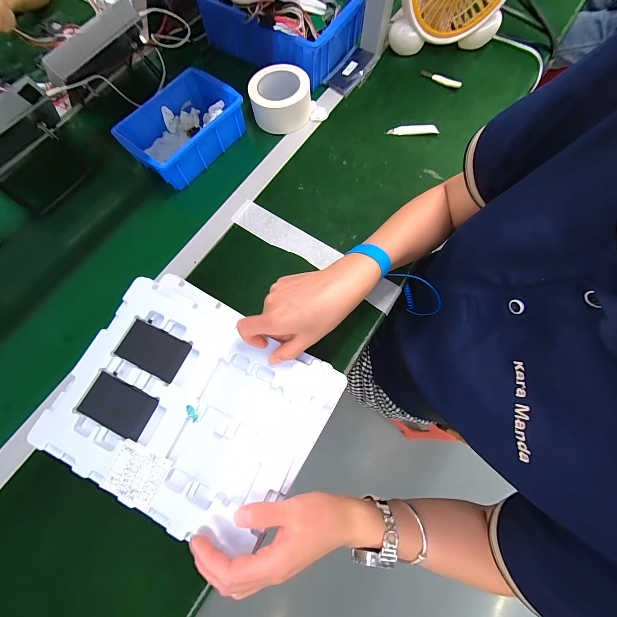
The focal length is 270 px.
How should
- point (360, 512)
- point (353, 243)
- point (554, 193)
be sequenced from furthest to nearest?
point (353, 243), point (360, 512), point (554, 193)

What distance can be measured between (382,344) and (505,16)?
71.4cm

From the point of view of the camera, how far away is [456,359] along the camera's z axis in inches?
10.44

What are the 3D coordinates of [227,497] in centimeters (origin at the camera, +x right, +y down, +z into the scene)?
(-8.4, 19.6, 27.6)

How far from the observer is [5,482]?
35.2 cm

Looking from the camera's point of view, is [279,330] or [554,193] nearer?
[554,193]

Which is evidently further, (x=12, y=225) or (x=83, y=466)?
(x=12, y=225)

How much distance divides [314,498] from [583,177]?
0.337 meters

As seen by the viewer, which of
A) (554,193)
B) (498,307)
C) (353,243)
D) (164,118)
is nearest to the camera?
(554,193)

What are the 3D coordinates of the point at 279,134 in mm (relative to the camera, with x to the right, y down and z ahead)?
(-57, -339, 517)

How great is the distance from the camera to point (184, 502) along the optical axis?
27.3 centimetres

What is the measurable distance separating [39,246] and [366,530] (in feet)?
2.212

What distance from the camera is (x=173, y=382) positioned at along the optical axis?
309mm

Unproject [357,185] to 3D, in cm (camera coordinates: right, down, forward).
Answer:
(8.7, -22.0, 47.8)

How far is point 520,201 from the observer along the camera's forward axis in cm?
21.2

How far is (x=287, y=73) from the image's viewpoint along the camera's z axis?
491 mm

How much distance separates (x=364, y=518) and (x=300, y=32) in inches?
29.55

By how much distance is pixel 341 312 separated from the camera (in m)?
0.277

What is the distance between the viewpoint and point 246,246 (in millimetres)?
454

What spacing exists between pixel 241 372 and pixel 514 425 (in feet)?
0.863

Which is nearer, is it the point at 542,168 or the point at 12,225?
the point at 542,168

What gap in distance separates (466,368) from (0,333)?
2.341 feet

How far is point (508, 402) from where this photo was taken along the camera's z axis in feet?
0.695
